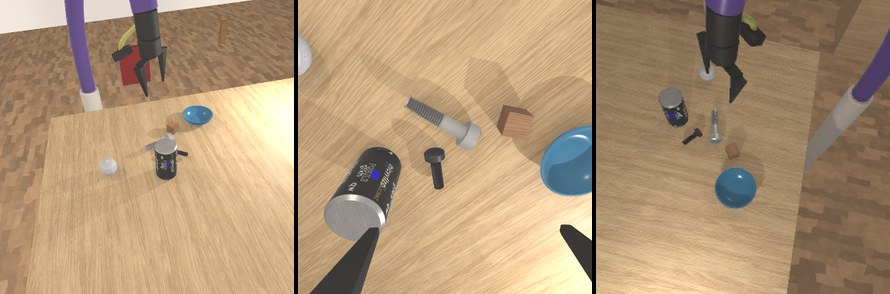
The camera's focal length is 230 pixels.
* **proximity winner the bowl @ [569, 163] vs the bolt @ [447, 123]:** bolt
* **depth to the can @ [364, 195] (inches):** 9.4
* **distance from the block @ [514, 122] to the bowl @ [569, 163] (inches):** 5.2
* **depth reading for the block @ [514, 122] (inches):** 11.6
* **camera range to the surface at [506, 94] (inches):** 12.3
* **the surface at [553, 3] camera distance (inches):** 10.5
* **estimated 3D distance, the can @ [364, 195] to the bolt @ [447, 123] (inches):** 5.2
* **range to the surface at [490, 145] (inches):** 13.6
